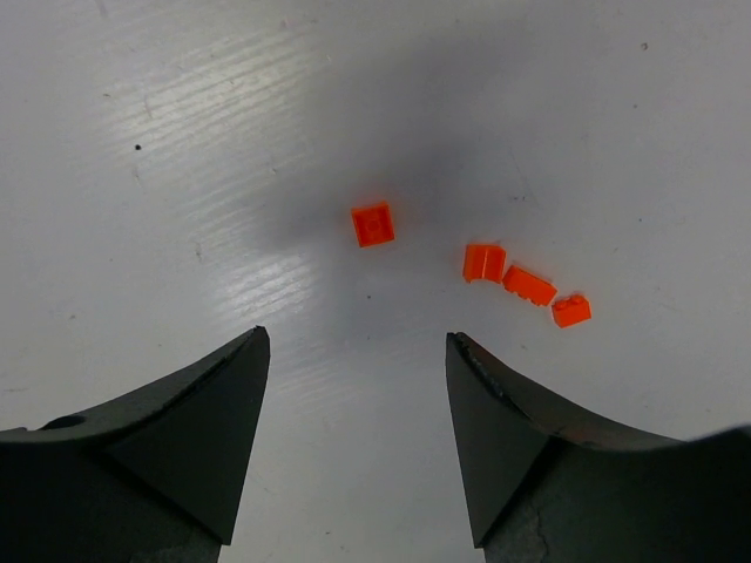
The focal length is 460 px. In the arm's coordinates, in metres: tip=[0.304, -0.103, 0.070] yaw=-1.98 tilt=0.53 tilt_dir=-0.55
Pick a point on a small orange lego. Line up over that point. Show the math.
Small orange lego: at (373, 228)
Where the gripper would land: (350, 272)
Offset right in the image: about 0.010 m
Offset up in the image: about 0.023 m
Image right, in the arm's axes = (cos(yaw), sin(yaw)) = (cos(-1.98), sin(-1.98)) = (-0.398, -0.917)
Image up, in the arm's axes = (-sin(yaw), cos(yaw)) = (0.917, -0.398)
Move = offset right * image right + offset up * image up = 0.010 * (-0.398, -0.917) + 0.023 * (0.917, -0.398) = (0.017, -0.018) m
New position = tip + move = (0.304, -0.103) + (0.017, -0.018) = (0.321, -0.121) m
Distance to move = sqrt(0.017^2 + (-0.018)^2) = 0.025 m
Lined up before the move (within 0.02 m)? 0.025 >= 0.02, so no
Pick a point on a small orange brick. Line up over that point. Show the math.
Small orange brick: at (520, 282)
Where the gripper would land: (350, 272)
Offset right in the image: about 0.079 m
Offset up in the image: about -0.005 m
Image right, in the arm's axes = (cos(yaw), sin(yaw)) = (cos(-1.98), sin(-1.98)) = (-0.398, -0.917)
Image up, in the arm's axes = (-sin(yaw), cos(yaw)) = (0.917, -0.398)
Move = offset right * image right + offset up * image up = 0.079 * (-0.398, -0.917) + (-0.005) * (0.917, -0.398) = (-0.036, -0.070) m
New position = tip + move = (0.304, -0.103) + (-0.036, -0.070) = (0.268, -0.173) m
Distance to move = sqrt((-0.036)^2 + (-0.070)^2) = 0.079 m
Lined up before the move (within 0.02 m)? 0.079 >= 0.02, so no
